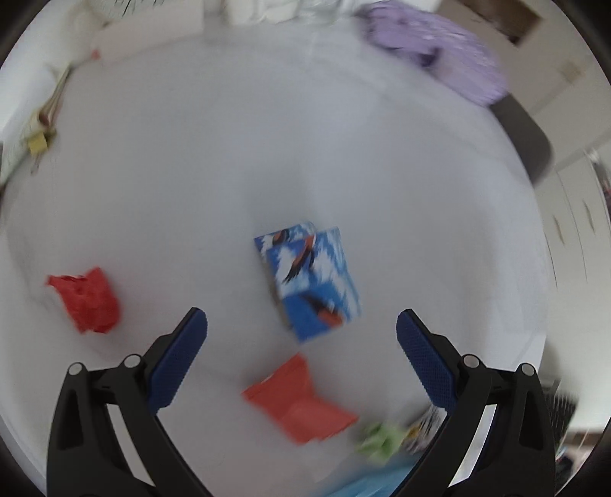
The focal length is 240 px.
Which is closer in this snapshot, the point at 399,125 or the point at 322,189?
the point at 322,189

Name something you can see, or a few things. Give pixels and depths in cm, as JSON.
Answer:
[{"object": "blue wrapper", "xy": [309, 279], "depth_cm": 13.9}, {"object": "green scrap", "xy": [376, 440], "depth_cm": 14.0}]

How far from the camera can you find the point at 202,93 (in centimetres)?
20.7

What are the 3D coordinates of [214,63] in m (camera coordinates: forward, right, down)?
(0.223, -0.114, -0.245)

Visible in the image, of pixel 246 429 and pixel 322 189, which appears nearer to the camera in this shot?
pixel 246 429

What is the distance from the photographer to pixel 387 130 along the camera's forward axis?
237mm

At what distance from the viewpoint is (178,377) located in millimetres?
74

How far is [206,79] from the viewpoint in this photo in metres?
0.21

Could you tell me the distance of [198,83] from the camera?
0.688 ft

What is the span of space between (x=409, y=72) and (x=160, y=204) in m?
0.43

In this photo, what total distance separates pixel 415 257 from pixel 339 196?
0.09 meters

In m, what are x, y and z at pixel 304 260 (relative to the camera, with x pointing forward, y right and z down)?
(0.140, 0.002, 0.007)

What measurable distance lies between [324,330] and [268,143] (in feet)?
0.55

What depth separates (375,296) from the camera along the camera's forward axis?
7.35 inches

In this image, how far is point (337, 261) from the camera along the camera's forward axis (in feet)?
0.48

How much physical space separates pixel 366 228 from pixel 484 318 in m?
0.19

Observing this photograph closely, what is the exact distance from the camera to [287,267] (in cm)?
13.7

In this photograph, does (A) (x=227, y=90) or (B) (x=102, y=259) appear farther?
(A) (x=227, y=90)
